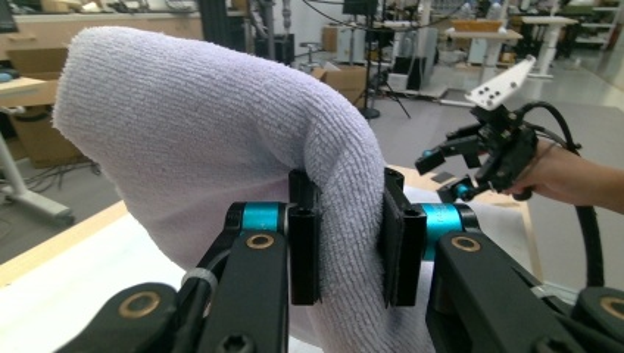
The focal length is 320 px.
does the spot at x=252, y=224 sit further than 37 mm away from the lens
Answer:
yes
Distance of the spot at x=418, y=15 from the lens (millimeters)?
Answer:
~3355 mm
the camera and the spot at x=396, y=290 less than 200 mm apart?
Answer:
yes
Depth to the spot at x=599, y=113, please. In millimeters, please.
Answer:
~3062 mm
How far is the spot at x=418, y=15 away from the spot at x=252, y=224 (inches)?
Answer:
~152.2 in
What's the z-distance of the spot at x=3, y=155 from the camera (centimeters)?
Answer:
~149.2 cm
